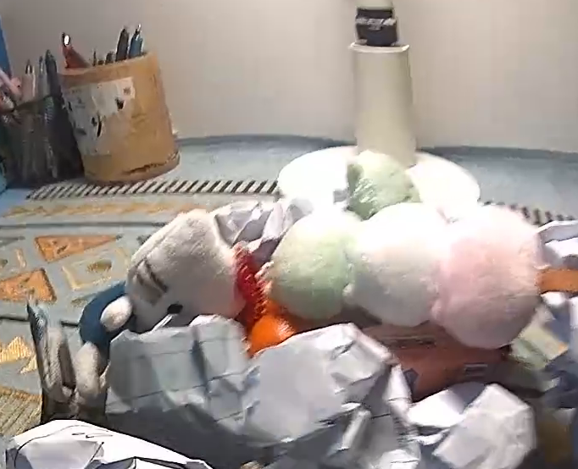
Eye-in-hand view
Question: How much extra depth does the surface at (254, 102) have over the surface at (226, 443)?
Answer: ~0.358 meters

Question: Identify whichever of the surface at (180, 368) and the surface at (179, 173) lies farther from the camera.
Answer: the surface at (179, 173)

Question: From this vantage point, how far off is the surface at (466, 241)?
Answer: ~0.187 meters

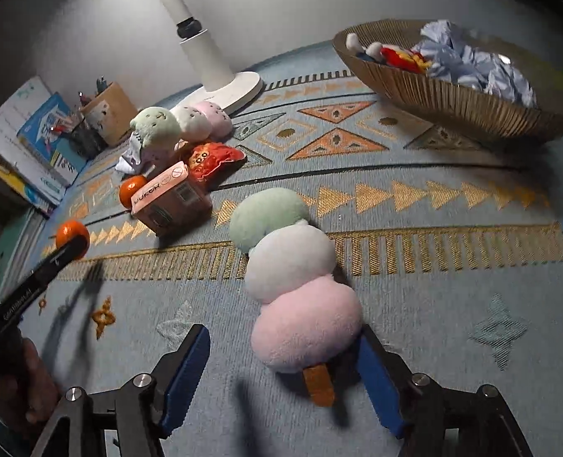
Question: How much extra depth does the surface at (106, 115) have over the surface at (304, 227)?
Answer: ~0.245 meters

Question: Identify whichever of the surface at (267, 337) and the surface at (79, 271) lies farther from the camera.
Answer: the surface at (79, 271)

Question: From this vantage point, how far off is the surface at (467, 256)?
Answer: ~0.126 meters

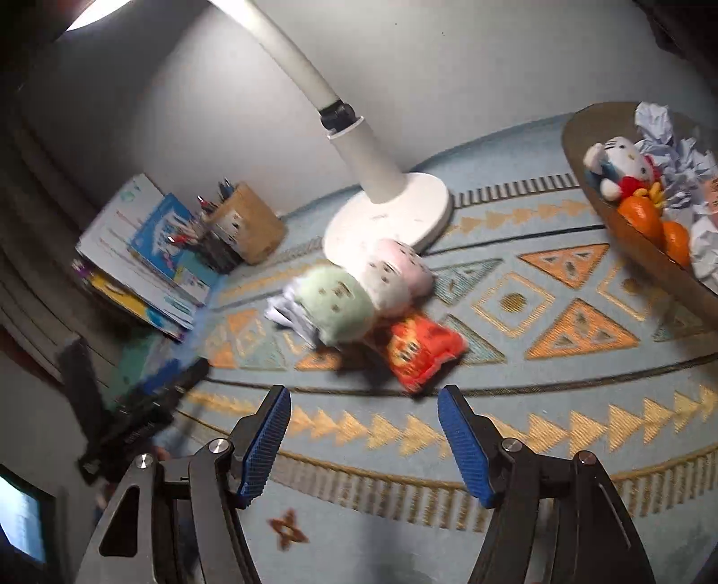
Question: How much extra depth does the surface at (231, 123) have over the surface at (167, 471)?
Answer: ~0.249 meters

Question: Identify whichever of the surface at (402, 329) and the surface at (378, 354) lies farther from the camera.
Answer: the surface at (378, 354)

Question: From this vantage point, how far off is the surface at (408, 339)?
Answer: ~0.187 meters

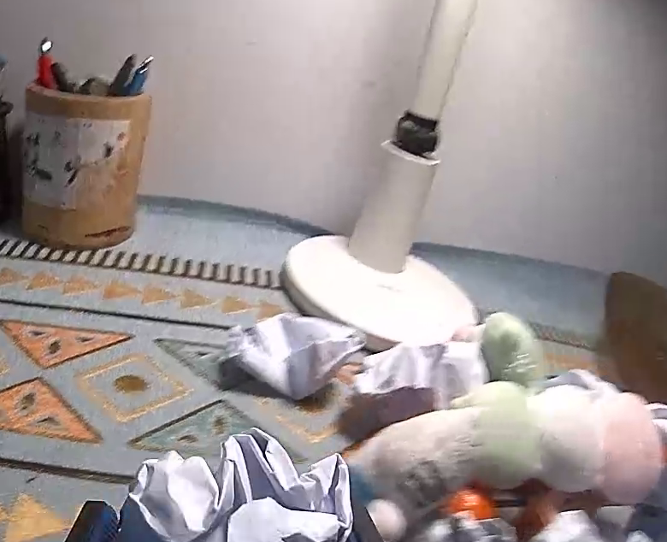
Question: How much extra depth does the surface at (198, 327) have over the surface at (198, 531)?
Answer: ~0.248 meters

Question: Identify whichever of the surface at (627, 475) and the surface at (109, 55) lies farther from the camera.
Answer: the surface at (109, 55)

Question: From this vantage point, how far off is the surface at (409, 43)?
Answer: ~0.440 meters

